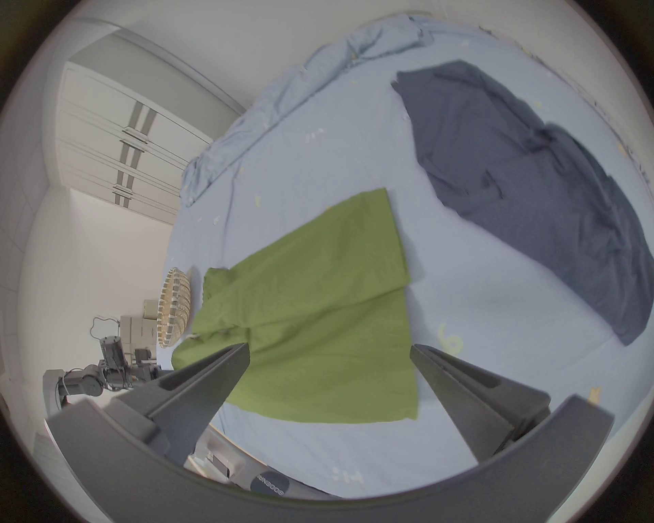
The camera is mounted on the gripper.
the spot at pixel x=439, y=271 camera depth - 170 mm.
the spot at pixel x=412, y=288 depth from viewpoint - 181 mm.
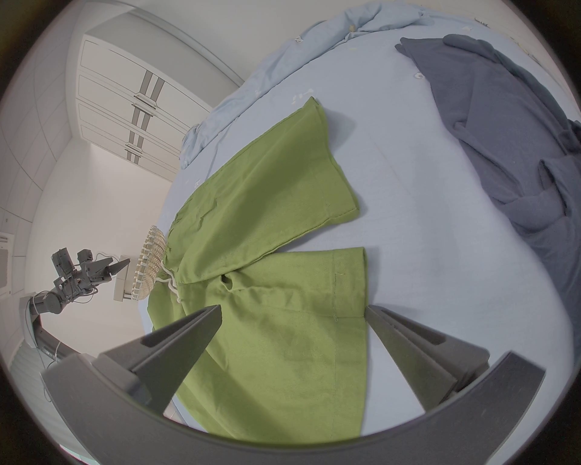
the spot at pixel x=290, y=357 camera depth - 102 mm.
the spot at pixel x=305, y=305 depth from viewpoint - 111 mm.
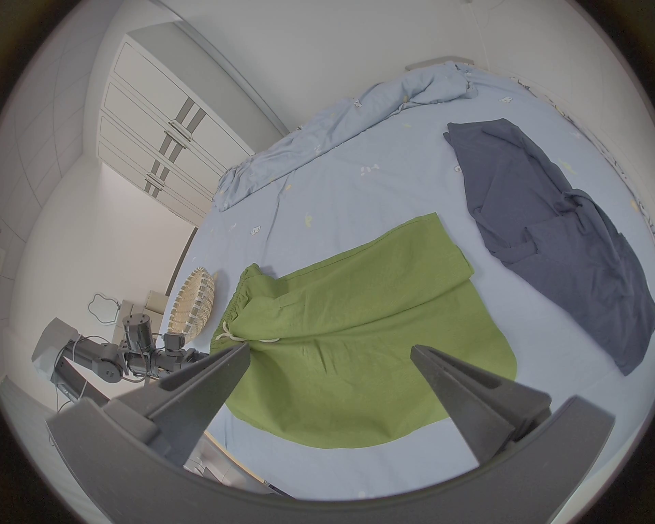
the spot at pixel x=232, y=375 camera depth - 68 mm.
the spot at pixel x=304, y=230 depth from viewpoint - 424 mm.
